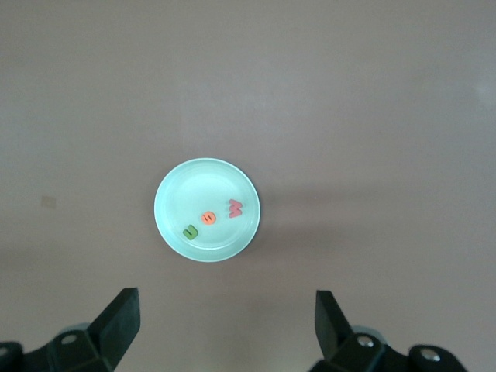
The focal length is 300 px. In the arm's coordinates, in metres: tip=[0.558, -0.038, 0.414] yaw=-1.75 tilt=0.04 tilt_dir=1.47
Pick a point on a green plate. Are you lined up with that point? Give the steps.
Green plate: pixel (194, 191)
Where the gripper would land: (250, 193)
Error right in the picture ≈ -0.109 m
Error up in the picture ≈ 0.005 m
Picture right, in the arm's axes = (cos(yaw), sin(yaw)) = (cos(-1.75), sin(-1.75)) = (-0.178, -0.984)
Picture up, in the arm's axes = (-sin(yaw), cos(yaw)) = (0.984, -0.178)
Move = error right * picture right + error up * picture up = -0.109 * (-0.178, -0.984) + 0.005 * (0.984, -0.178) = (0.024, 0.106) m
Target = tip + move = (0.558, -0.038) + (0.024, 0.106) = (0.582, 0.068) m
Length of the move = sqrt(0.024^2 + 0.106^2) = 0.109 m
Lined up (within 0.02 m)? 0.109 >= 0.02, so no
